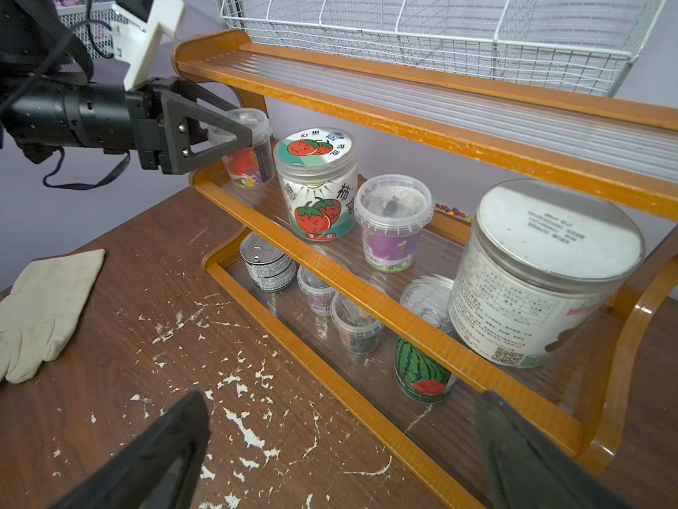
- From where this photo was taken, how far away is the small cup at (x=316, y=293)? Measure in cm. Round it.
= 36
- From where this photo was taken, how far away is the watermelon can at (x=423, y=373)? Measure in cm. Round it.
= 28
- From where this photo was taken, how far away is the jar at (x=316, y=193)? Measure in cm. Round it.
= 27
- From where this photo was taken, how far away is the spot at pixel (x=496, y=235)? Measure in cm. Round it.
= 17
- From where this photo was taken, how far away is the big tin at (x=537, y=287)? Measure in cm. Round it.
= 16
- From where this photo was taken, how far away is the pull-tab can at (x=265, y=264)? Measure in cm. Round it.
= 40
